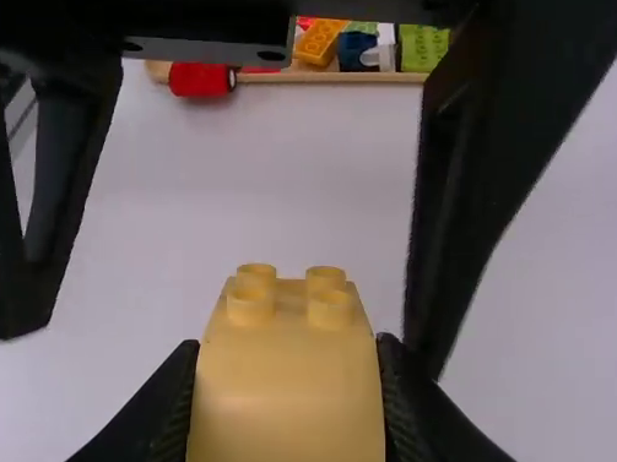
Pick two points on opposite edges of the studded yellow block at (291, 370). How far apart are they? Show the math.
Actual size ≈ 3.1 cm
Opposite edges: (196, 370), (378, 370)
Size in pixels = 378 − 196 = 182 px
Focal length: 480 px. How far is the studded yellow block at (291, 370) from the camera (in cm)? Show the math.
Depth = focal length × actual size / size in pixels = 480 × 3.1 / 182 = 8.2 cm
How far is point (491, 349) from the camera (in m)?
0.299
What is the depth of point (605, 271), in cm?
32.3
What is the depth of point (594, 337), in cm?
29.7
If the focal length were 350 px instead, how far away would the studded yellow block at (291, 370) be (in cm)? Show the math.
Depth = focal length × actual size / size in pixels = 350 × 3.1 / 182 = 6.0 cm
